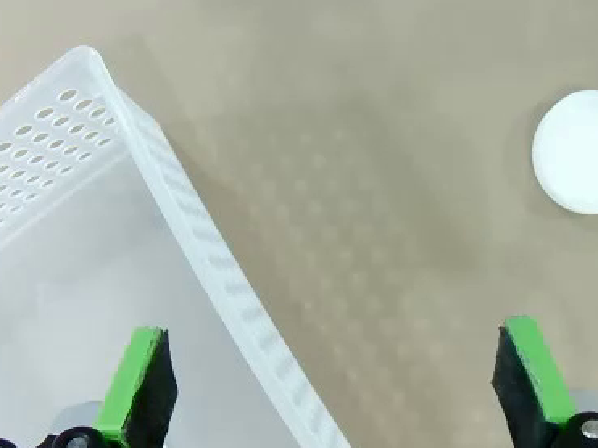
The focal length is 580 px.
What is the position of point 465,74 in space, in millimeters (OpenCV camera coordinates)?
(73, -65, 243)

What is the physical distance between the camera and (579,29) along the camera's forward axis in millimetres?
235

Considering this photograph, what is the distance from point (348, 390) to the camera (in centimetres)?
24.4

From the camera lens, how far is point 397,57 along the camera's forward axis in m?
0.25

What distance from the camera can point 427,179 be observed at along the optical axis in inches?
9.56

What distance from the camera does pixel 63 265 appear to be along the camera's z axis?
0.875ft

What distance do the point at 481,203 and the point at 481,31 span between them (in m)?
0.08

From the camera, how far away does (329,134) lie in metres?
0.25

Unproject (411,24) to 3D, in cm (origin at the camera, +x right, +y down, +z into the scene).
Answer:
(5.0, -8.9, 24.7)

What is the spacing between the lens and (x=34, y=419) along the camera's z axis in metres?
0.27

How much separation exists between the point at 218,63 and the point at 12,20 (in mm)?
129

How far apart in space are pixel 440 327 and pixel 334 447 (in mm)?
67

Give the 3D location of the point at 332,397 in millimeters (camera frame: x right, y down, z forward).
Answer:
(14, 75, 245)

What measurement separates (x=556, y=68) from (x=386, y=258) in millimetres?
114

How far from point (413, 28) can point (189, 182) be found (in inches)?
4.78

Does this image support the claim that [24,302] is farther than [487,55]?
Yes

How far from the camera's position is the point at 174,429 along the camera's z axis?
0.836ft

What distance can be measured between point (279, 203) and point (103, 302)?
0.10m

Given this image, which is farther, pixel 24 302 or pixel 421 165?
pixel 24 302

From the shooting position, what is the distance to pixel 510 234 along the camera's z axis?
23.6 centimetres

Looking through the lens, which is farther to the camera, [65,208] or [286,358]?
[65,208]
